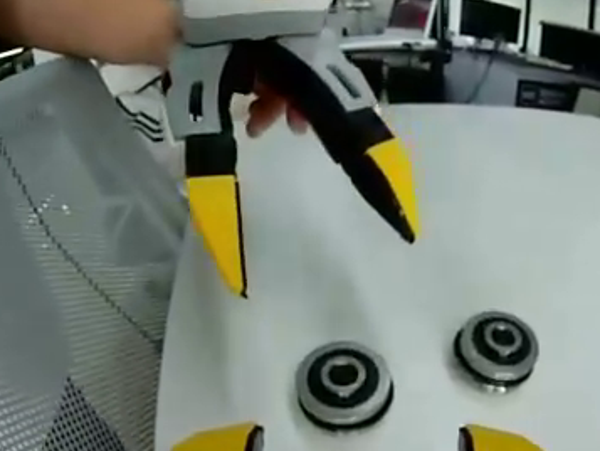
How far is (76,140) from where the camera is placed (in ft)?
0.76

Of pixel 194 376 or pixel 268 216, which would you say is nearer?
pixel 194 376

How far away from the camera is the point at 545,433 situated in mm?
116

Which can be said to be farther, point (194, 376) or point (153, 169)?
point (153, 169)

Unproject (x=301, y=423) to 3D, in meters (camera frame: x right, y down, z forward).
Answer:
(-0.002, 0.089, 0.144)

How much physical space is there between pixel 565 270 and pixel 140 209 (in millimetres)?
342

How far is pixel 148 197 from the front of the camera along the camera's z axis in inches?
11.78

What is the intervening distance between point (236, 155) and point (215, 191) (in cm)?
1.8

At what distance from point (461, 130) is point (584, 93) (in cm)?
188.6

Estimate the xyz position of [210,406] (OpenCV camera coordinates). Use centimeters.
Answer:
(-4.7, 8.7, 15.5)

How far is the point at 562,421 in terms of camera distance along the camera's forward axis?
118 mm

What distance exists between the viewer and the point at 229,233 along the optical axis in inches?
5.79

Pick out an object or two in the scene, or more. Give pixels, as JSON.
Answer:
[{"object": "dark ring", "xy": [311, 386]}]

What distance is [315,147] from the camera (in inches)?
16.79

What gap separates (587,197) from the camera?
29.3 cm

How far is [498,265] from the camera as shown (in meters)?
0.22

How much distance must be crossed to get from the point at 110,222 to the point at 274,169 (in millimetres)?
187
